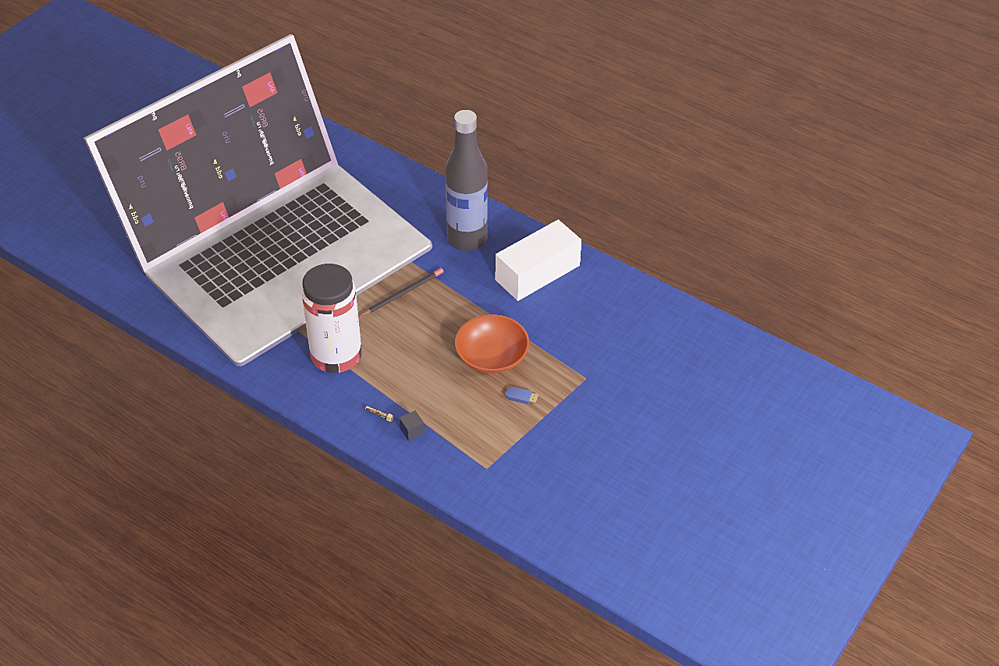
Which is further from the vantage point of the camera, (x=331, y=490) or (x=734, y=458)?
(x=331, y=490)

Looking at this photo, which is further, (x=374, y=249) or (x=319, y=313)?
(x=374, y=249)

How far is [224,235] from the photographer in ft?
6.986

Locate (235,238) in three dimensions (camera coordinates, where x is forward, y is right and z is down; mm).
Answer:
(2125, -389, -140)

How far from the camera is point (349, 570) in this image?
246.6cm

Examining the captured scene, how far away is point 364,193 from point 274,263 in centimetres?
19.1

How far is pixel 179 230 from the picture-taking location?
82.49 inches

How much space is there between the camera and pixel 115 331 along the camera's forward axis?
282.3 centimetres

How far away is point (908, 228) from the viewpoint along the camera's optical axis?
3025mm

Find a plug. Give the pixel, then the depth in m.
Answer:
[520,395], 1.936 m

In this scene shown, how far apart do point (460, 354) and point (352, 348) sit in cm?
14.6

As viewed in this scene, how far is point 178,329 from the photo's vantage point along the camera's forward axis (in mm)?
2022

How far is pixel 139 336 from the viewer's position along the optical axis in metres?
2.036

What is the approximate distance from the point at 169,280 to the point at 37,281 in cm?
95.9

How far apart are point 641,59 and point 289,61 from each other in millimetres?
1437

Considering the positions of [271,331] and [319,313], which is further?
[271,331]

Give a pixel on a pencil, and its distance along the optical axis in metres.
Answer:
(403, 292), 2.062 metres

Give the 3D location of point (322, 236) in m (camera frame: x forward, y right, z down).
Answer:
(2.127, -0.261, -0.142)

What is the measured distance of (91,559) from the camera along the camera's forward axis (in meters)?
2.477
